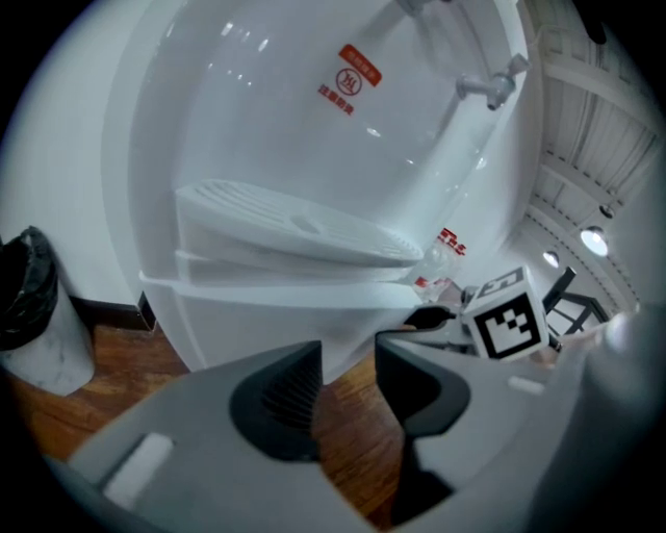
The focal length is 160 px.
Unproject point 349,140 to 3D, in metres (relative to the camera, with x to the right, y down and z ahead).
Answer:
(0.008, -0.088, 0.094)

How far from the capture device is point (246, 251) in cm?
7.5

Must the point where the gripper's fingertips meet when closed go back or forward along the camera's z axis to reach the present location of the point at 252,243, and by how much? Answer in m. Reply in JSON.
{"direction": "back", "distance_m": 0.047}

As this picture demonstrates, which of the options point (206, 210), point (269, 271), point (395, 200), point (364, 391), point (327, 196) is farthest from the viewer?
point (364, 391)

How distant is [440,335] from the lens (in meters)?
0.140

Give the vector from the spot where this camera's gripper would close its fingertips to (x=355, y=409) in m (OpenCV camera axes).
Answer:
(0.044, 0.366, 0.242)

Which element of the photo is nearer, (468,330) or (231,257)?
(231,257)

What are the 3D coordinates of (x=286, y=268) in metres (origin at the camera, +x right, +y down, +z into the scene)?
(-0.033, 0.003, 0.099)

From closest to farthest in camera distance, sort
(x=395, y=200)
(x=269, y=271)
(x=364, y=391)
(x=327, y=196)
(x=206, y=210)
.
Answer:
(x=206, y=210), (x=269, y=271), (x=327, y=196), (x=395, y=200), (x=364, y=391)

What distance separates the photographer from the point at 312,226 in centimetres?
8.3

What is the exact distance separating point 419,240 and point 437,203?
5.4cm

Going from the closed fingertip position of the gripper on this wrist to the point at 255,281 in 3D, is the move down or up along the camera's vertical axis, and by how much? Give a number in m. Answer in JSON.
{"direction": "up", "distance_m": 0.042}

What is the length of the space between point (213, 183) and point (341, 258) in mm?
78

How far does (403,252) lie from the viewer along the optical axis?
14.0 centimetres

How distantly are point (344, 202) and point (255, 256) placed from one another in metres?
0.087

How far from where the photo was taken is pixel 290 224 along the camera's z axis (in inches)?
2.87

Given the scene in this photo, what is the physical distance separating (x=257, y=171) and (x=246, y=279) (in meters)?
0.068

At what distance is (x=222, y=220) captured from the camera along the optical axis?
0.177ft

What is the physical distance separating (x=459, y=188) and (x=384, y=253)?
0.527 ft

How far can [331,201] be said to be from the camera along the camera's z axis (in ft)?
0.402

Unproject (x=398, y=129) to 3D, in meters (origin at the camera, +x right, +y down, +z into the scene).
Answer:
(0.051, -0.112, 0.102)

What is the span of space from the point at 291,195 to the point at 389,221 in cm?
11.6

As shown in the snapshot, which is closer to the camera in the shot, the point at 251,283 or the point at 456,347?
the point at 251,283

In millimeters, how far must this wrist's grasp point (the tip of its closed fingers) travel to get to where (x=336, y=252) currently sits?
68

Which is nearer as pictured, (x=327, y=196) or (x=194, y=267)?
(x=194, y=267)

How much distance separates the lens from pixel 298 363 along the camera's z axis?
0.072m

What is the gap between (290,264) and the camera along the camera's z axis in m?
0.096
